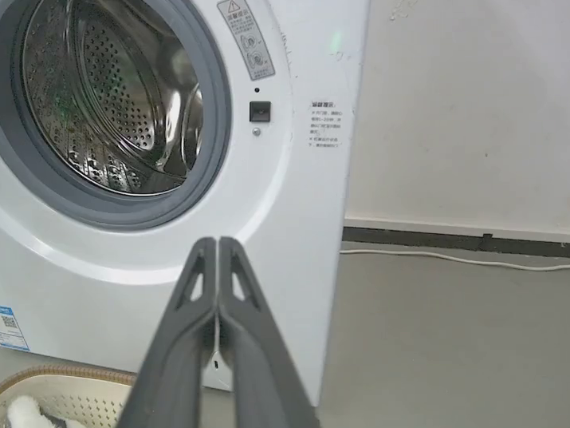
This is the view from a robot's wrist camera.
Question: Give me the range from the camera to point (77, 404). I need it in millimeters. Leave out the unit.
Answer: 501

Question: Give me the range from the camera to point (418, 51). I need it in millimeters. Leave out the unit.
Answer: 862

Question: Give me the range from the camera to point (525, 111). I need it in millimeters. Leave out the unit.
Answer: 902

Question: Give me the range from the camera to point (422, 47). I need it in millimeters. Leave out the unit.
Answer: 857

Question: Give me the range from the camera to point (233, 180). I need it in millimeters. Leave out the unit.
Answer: 461

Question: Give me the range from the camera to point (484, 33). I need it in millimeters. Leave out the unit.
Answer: 842

